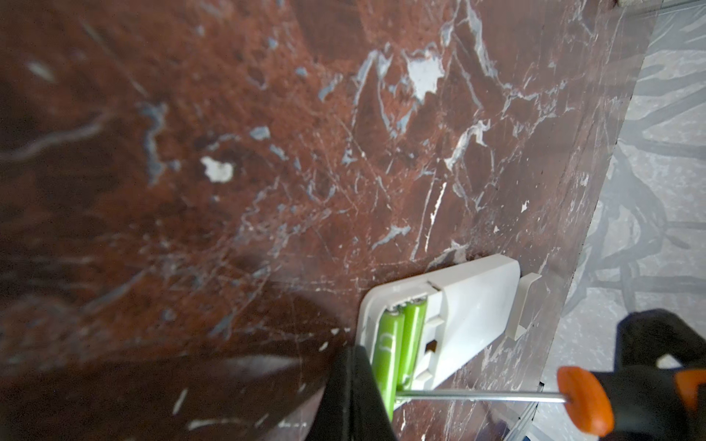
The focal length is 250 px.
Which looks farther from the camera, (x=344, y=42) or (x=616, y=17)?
(x=616, y=17)

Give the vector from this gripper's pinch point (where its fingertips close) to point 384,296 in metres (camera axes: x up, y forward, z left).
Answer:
(0.023, 0.002, -0.013)

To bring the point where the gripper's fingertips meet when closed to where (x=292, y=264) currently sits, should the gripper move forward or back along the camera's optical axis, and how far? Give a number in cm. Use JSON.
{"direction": "back", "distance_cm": 2.1}

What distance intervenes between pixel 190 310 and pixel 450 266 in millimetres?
122

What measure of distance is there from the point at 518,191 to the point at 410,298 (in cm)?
13.6

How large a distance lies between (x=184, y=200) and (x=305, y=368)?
6.4cm

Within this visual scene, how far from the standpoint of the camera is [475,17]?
0.336ft

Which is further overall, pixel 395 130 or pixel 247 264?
pixel 395 130

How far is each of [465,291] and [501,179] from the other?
0.077 meters

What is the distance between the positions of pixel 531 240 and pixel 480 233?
0.119 meters

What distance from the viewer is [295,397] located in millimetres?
85

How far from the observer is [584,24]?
19.1cm

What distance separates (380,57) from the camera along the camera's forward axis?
3.02 inches

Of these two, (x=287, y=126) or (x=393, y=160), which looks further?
(x=393, y=160)

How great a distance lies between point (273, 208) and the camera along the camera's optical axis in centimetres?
6.6

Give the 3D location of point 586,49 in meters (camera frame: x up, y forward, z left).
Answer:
(0.135, 0.209, -0.199)

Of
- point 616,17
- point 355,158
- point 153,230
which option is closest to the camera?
point 153,230

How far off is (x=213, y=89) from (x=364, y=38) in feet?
0.148

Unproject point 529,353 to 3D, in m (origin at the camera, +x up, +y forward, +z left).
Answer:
(-0.180, 0.354, -0.255)

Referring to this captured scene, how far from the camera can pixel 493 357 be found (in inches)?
9.21

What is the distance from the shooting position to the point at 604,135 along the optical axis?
351 mm

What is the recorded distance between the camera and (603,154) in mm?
389

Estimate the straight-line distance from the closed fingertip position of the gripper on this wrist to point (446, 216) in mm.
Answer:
76

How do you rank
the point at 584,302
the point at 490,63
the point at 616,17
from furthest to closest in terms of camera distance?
the point at 584,302 → the point at 616,17 → the point at 490,63

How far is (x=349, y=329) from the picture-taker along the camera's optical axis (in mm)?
95

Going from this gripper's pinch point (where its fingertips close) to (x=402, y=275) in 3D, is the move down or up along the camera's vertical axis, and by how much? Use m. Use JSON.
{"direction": "up", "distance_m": 0.028}

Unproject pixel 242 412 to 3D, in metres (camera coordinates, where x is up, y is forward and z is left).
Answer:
(-0.054, 0.073, 0.032)
